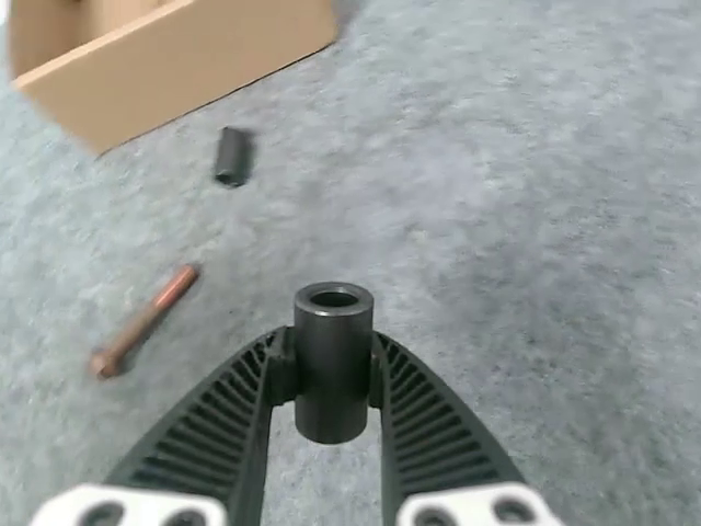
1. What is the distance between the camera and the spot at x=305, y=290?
~129 mm
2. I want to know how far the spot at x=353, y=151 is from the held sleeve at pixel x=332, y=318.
~191 mm
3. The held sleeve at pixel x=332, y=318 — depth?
~116 mm
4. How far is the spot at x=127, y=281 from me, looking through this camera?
~290 mm
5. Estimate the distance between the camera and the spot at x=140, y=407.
~256 mm
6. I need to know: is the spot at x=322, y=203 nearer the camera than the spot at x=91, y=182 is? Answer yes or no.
yes
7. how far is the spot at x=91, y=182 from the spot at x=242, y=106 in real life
~112 mm
